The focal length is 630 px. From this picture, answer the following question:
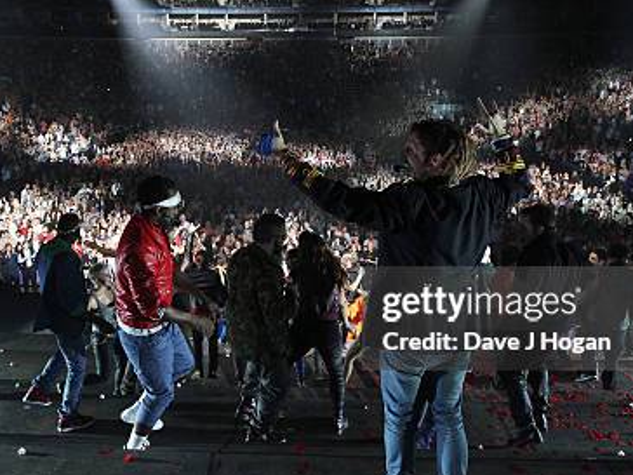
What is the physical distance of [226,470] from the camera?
134 inches

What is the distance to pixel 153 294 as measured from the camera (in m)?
3.55

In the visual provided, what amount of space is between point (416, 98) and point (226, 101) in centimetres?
751

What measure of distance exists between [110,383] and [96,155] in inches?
625

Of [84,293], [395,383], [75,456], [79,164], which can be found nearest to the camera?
[395,383]

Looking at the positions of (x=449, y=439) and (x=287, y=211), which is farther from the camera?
(x=287, y=211)

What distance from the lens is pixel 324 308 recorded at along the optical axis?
421 cm

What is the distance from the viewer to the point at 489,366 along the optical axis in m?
5.51

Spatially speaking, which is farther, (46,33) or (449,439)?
(46,33)

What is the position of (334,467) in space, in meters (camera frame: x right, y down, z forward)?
(0.09, 1.24, 3.53)

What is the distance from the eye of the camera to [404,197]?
2.51m

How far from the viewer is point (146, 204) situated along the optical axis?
351 cm

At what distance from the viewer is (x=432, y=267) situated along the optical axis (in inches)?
104

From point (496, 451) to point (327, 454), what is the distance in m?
1.02

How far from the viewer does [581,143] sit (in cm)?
1808

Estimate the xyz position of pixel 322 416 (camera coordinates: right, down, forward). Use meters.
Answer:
(0.03, 1.24, 4.47)

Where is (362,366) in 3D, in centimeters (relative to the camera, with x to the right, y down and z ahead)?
(39, 111, 561)

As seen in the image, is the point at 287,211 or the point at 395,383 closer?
the point at 395,383

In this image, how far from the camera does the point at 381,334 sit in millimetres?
2940

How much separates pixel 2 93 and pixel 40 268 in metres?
20.9

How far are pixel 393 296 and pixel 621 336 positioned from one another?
354 cm

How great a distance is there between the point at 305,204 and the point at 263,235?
9621 millimetres

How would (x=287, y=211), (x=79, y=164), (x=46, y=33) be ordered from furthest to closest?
(x=46, y=33) > (x=79, y=164) > (x=287, y=211)
